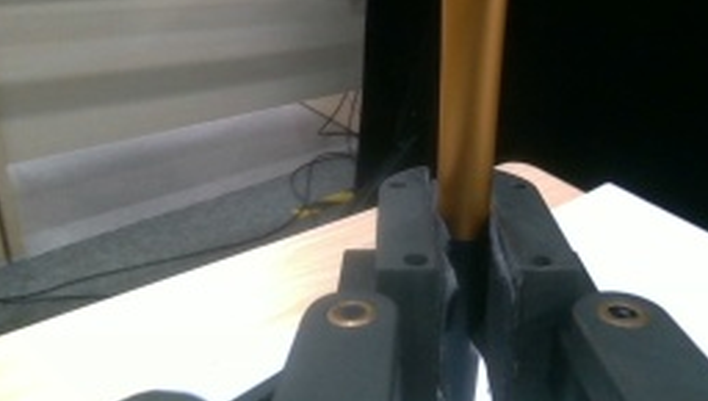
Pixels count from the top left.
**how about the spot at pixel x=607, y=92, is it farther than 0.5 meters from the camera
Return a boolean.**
True

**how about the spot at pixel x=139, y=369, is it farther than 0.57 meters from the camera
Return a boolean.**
False

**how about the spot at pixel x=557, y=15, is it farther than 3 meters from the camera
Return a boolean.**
False

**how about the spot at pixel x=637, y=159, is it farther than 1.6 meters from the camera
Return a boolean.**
False

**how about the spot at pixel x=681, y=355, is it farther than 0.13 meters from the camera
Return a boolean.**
False

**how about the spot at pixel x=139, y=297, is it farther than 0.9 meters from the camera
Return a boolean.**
False

